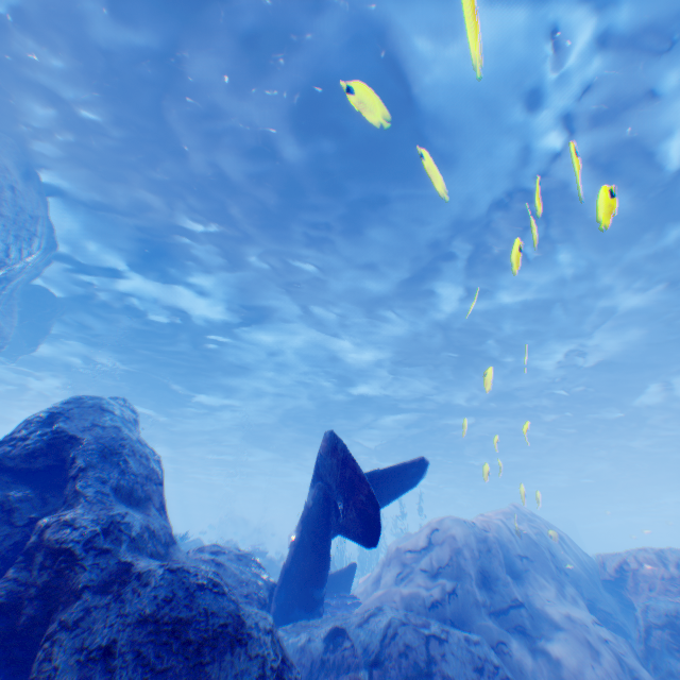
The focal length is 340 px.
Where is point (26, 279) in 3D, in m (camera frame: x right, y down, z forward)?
(-13.36, -2.55, 14.47)

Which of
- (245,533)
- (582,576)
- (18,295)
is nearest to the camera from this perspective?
(582,576)

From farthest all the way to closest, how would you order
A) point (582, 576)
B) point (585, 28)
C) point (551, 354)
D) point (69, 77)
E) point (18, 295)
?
1. point (551, 354)
2. point (18, 295)
3. point (582, 576)
4. point (69, 77)
5. point (585, 28)

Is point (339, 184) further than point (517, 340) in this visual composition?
No

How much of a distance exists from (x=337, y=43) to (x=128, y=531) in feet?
34.9

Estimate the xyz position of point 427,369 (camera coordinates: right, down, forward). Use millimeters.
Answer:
(5269, 1756, 20438)

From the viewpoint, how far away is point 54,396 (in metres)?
27.9

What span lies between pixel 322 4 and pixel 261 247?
7.52 m

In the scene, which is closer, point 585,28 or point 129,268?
point 585,28

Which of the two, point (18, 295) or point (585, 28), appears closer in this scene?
point (585, 28)

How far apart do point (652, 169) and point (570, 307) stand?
6.35 metres

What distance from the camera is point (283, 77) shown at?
882cm

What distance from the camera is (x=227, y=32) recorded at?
8.16m

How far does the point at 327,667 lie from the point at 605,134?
14064 millimetres

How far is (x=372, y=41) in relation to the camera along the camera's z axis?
8.13 m

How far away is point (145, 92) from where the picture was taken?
9.33 metres

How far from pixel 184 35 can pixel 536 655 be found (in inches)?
634

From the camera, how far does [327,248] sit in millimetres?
13352

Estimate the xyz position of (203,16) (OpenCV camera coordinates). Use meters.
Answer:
(-3.19, -7.57, 7.95)

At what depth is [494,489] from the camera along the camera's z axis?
44.2 meters

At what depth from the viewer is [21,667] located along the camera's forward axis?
11.7ft

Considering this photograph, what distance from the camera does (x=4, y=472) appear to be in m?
5.13

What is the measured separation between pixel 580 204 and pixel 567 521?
5262 cm
